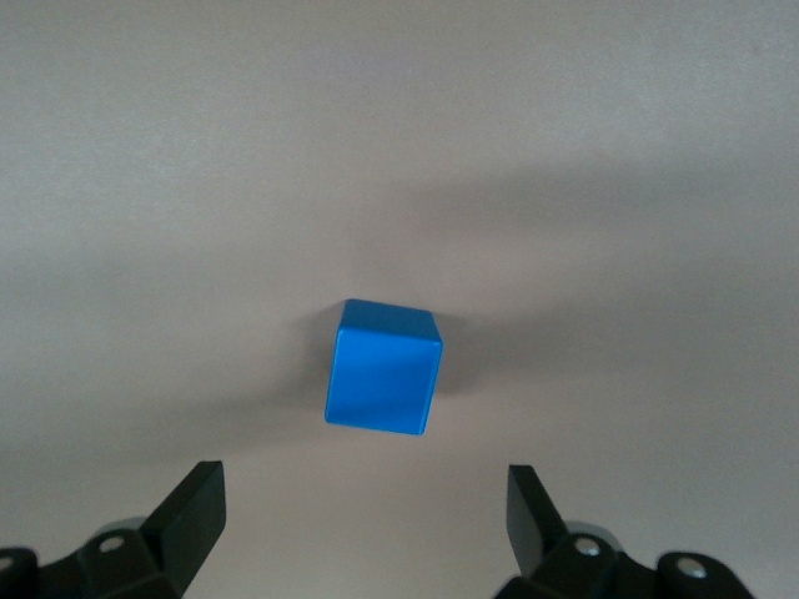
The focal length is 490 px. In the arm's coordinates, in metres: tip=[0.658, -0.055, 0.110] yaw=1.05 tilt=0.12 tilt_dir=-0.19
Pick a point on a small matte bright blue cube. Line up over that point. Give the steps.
Small matte bright blue cube: pixel (387, 356)
Going straight down, the gripper lands at: (372, 394)
Offset right in the image ≈ 0.007 m
Offset up in the image ≈ 0.019 m
Image right, in the arm's axes = (cos(yaw), sin(yaw)) = (cos(1.05), sin(1.05)) = (0.498, 0.867)
Image up, in the arm's axes = (-sin(yaw), cos(yaw)) = (-0.867, 0.498)
Move = offset right × image right + offset up × image up = 0.007 × (0.498, 0.867) + 0.019 × (-0.867, 0.498) = (-0.013, 0.016) m
Target = tip + move = (0.658, -0.055) + (-0.013, 0.016) = (0.645, -0.039) m
Length of the move = √((-0.013)² + 0.016²) = 0.021 m
Lined up before moving (within 0.02 m)? 0.021 ≥ 0.02, so no
